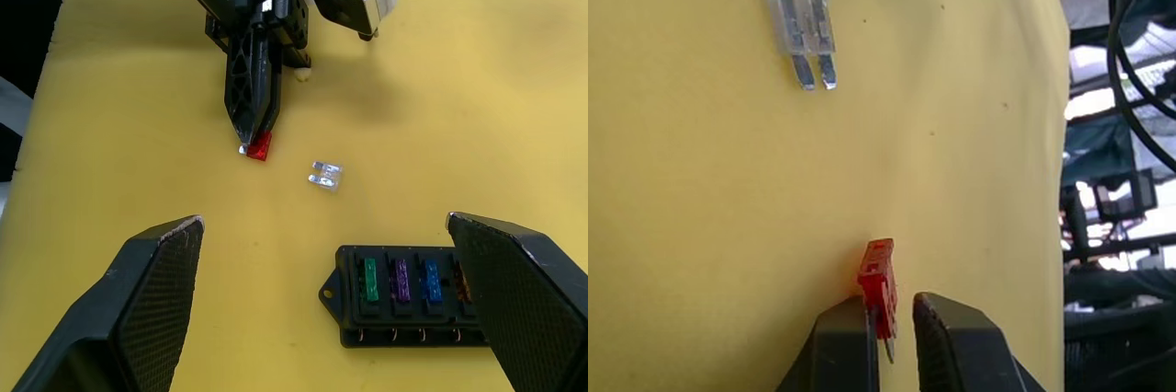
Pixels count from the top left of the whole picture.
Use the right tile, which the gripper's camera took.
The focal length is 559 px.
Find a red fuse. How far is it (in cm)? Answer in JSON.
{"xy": [877, 278], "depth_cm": 10.0}
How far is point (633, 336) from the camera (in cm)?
6.7
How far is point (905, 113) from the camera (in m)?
0.144
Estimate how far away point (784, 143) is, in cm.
9.8
